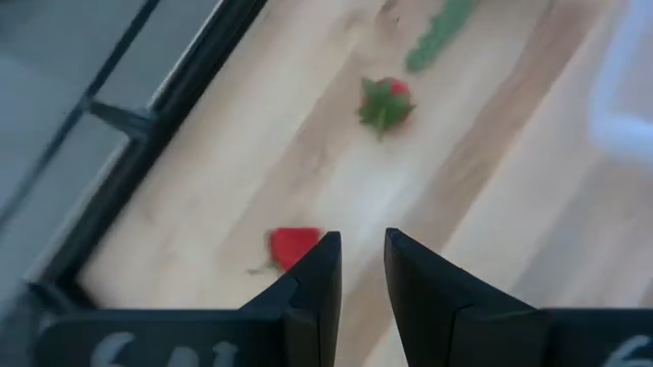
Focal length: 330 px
Which lies at a shorter distance from the camera: the spot at pixel (196, 128) or the spot at pixel (473, 239)?

the spot at pixel (473, 239)

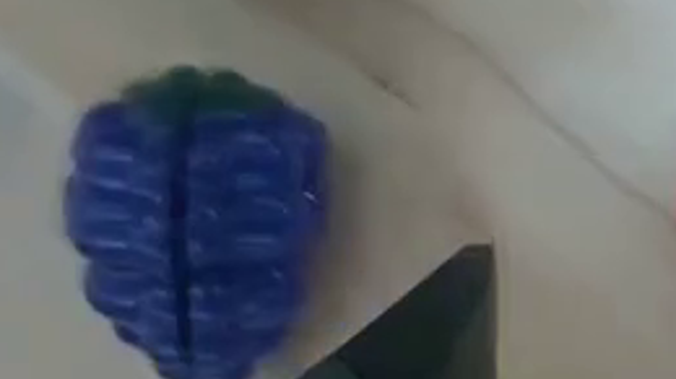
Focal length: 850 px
Which lies at a shorter distance from the camera: the spot at pixel (560, 338) or the spot at pixel (27, 37)?

the spot at pixel (560, 338)

